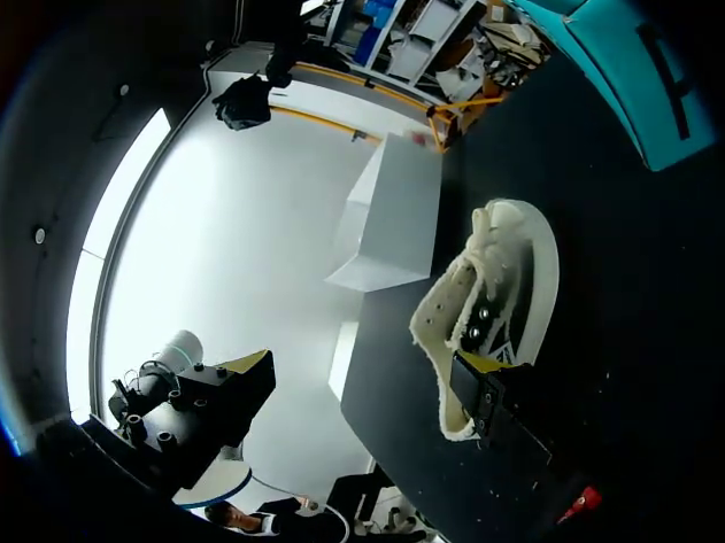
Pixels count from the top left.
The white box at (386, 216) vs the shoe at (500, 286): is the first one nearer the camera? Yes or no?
No.
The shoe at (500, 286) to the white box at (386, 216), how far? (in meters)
0.278 m.
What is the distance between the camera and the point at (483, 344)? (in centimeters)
17.1 cm.
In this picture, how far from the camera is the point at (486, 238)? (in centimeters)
20.6 cm.
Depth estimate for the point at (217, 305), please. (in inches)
54.6 in.
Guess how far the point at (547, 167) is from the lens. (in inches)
8.2 in.
